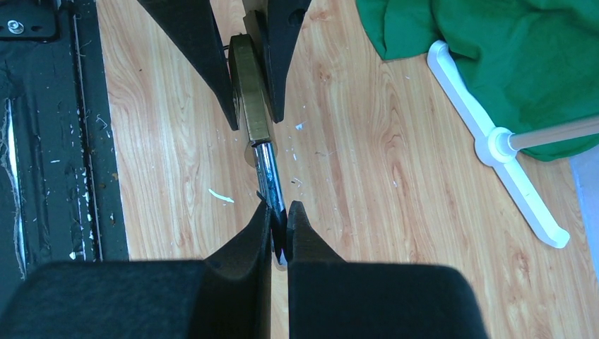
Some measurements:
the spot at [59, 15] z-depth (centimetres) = 34.5
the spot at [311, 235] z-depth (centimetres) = 9.7
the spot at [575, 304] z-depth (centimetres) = 49.6
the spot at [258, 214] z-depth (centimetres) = 11.9
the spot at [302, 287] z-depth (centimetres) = 3.2
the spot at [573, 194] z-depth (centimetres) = 52.2
